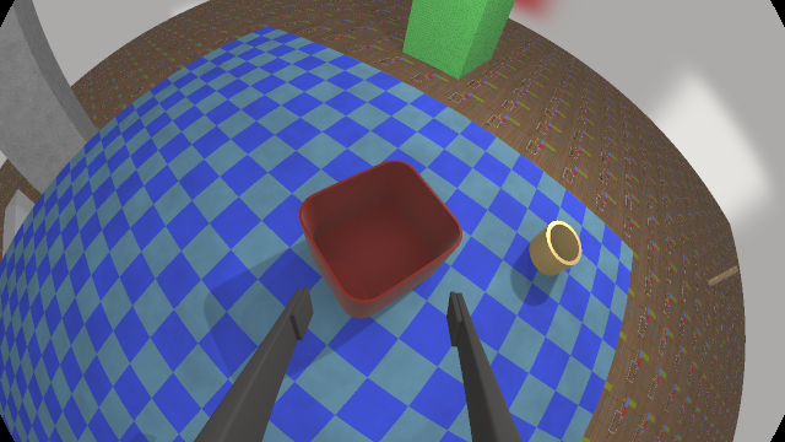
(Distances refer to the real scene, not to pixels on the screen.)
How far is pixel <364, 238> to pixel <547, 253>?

206 millimeters

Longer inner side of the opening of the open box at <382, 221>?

106 millimeters

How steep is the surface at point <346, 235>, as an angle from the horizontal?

0 deg

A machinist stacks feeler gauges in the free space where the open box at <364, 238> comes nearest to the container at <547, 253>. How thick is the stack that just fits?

125 millimeters

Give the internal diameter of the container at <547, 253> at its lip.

48 millimeters

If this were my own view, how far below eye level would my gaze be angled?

60 deg

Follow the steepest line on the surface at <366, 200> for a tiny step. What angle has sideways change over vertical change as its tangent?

0 deg

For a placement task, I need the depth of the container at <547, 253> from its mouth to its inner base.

34 millimeters

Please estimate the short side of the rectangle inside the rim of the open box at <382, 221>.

95 millimeters

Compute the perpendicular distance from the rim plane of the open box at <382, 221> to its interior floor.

73 millimeters

